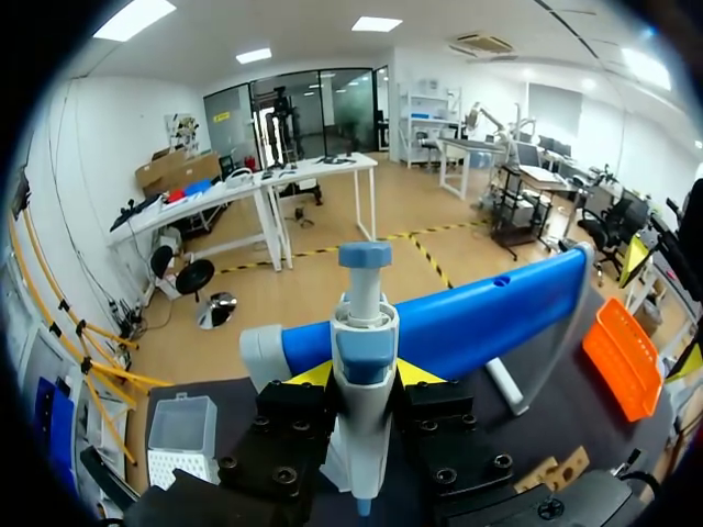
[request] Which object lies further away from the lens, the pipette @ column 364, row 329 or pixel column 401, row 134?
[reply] Pixel column 401, row 134 is deeper.
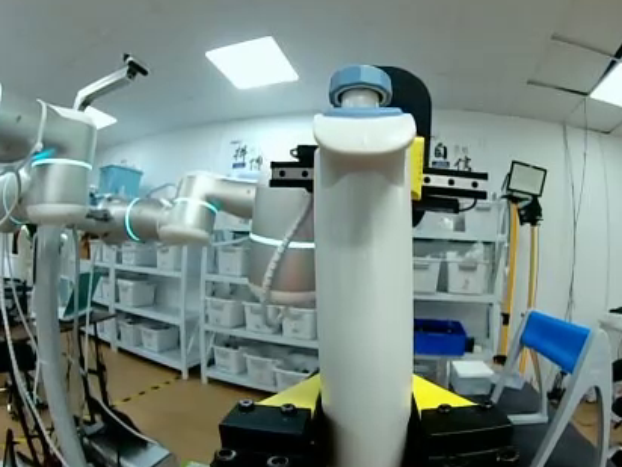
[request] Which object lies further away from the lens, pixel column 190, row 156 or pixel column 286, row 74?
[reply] Pixel column 190, row 156 is deeper.
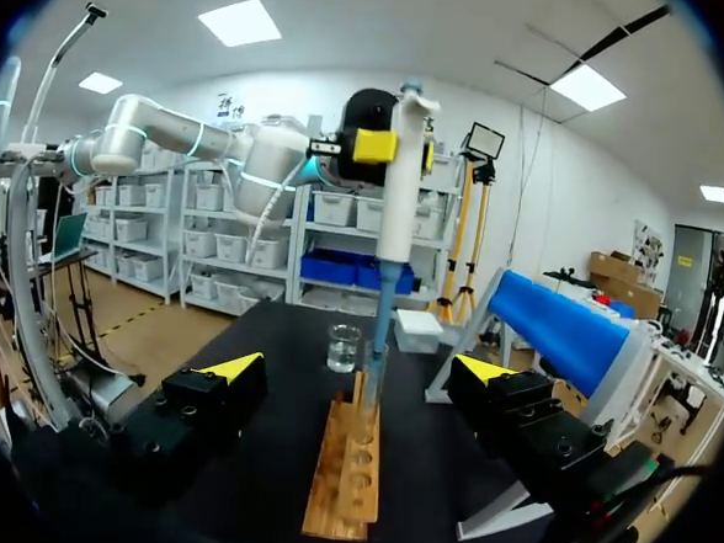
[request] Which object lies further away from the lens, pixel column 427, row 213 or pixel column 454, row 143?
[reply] Pixel column 454, row 143 is deeper.
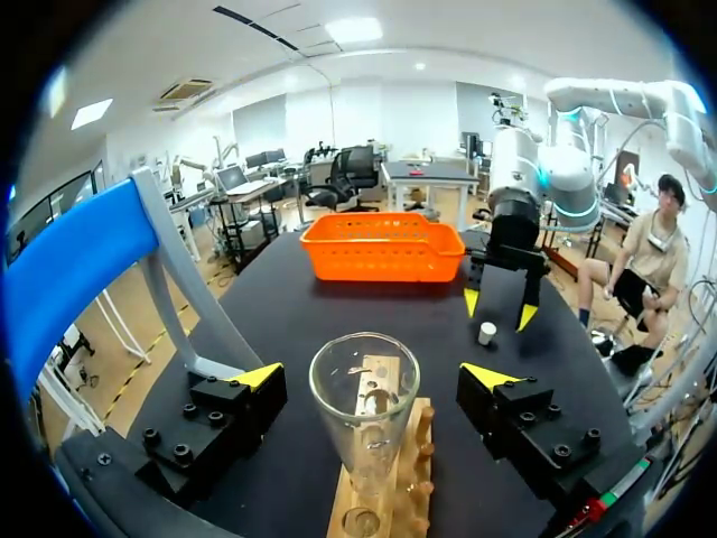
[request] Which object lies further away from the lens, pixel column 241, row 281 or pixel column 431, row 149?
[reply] Pixel column 431, row 149 is deeper.
